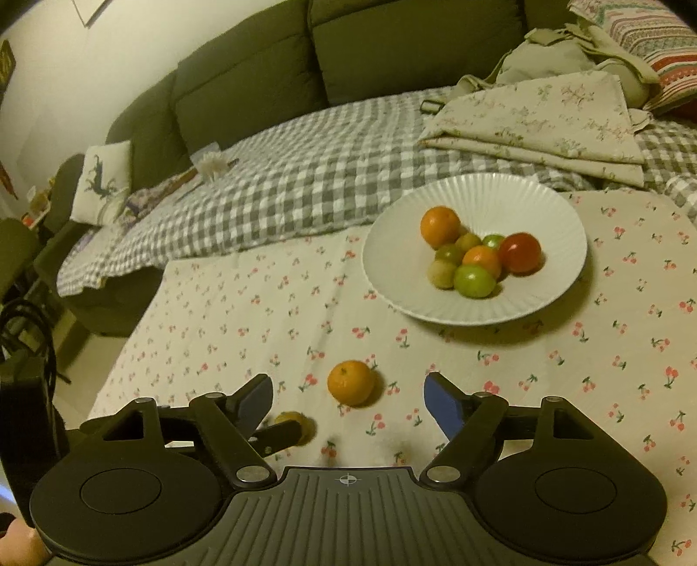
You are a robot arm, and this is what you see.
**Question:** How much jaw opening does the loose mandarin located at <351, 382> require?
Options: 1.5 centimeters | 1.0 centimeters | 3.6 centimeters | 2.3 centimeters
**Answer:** 3.6 centimeters

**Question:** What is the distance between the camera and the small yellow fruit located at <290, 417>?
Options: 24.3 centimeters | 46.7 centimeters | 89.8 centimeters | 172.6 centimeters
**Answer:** 24.3 centimeters

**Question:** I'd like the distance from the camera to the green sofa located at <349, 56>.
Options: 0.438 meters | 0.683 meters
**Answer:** 0.683 meters

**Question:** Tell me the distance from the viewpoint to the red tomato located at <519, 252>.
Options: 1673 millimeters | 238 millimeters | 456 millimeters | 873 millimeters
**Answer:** 238 millimeters

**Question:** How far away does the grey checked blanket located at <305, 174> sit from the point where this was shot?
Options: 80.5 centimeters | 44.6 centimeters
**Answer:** 44.6 centimeters

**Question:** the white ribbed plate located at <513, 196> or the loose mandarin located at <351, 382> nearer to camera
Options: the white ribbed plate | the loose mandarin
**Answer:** the loose mandarin

